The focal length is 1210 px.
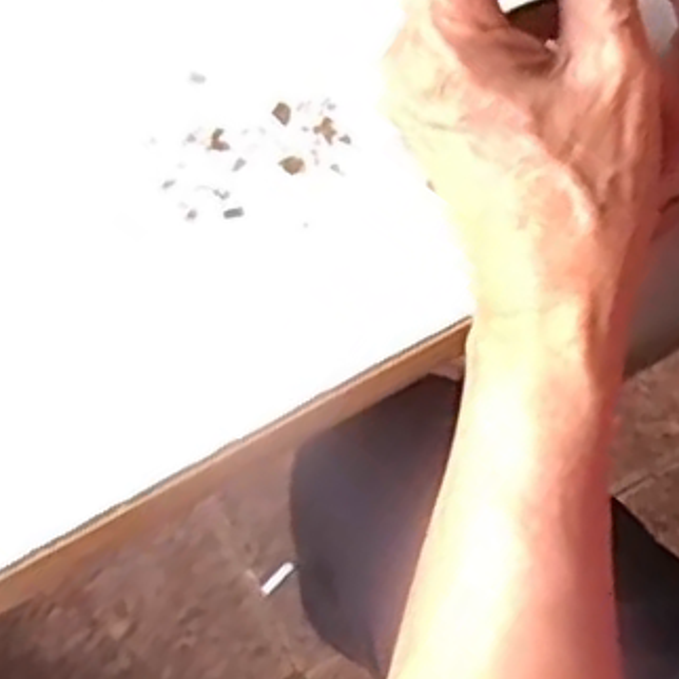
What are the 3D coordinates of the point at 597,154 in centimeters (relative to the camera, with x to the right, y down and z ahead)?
(7.0, -5.0, 32.4)

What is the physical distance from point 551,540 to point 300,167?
0.515ft

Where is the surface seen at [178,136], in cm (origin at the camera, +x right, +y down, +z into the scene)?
(-5.5, -7.0, 41.8)

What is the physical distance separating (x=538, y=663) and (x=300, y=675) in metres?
0.841

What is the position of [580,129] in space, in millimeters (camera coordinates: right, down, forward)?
(66, -57, 323)

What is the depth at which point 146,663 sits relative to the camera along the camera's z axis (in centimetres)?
112.3

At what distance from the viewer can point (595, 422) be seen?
1.076 feet

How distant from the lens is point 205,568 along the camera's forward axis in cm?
116.2

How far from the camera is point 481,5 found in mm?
323

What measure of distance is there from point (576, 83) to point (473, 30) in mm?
32

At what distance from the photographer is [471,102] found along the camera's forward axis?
12.71 inches

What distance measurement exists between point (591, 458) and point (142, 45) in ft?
0.708

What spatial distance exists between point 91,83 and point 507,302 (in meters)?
0.174

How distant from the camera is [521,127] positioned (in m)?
0.322

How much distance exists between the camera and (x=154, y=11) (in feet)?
1.415

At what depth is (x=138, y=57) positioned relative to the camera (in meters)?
0.425

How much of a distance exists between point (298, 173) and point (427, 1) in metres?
0.100

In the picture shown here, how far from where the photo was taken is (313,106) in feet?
1.372
